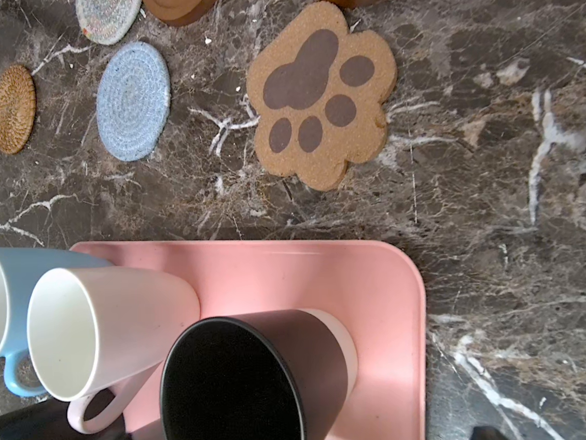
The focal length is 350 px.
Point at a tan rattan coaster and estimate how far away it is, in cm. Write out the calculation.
Pixel: (14, 99)
Endpoints: (13, 65), (13, 153)
Span in pixels = 153 - 65 = 88 px
True span ≈ 10.7 cm
Depth = focal length × true span / span in pixels = 350 × 10.7 / 88 = 42.6 cm
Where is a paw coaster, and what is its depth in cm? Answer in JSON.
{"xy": [321, 77], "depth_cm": 25.2}
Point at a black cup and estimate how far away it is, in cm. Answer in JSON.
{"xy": [256, 371], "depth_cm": 24.6}
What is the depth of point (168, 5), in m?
0.318
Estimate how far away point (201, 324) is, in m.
0.175
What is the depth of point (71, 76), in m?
0.402
